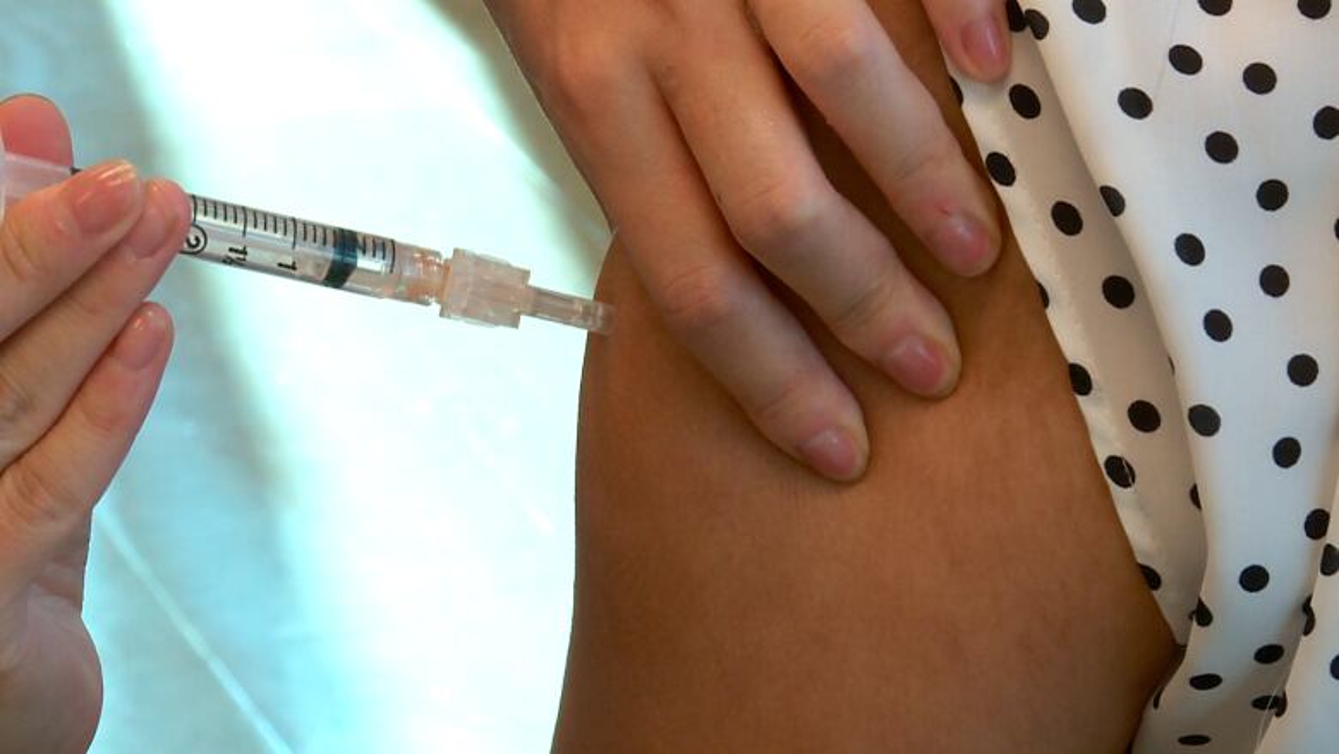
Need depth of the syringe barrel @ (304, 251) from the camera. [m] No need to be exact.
0.42 m.
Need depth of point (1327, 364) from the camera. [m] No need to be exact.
0.34 m.
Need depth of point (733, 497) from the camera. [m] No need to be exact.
0.39 m.
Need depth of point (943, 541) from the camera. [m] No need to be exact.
0.38 m.
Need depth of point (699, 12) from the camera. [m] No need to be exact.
0.39 m.
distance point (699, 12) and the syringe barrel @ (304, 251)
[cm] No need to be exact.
9 cm.
